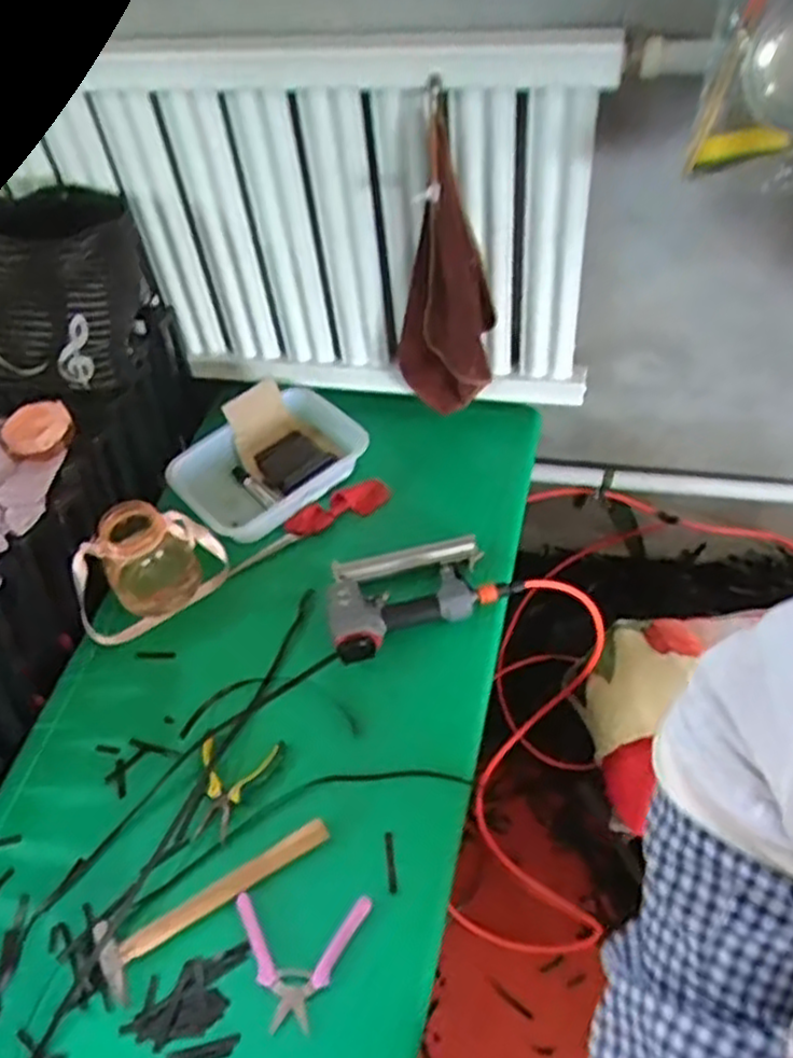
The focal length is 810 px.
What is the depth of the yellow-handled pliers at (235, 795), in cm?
97.6
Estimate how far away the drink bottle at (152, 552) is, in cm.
113.2
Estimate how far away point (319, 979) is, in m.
0.858
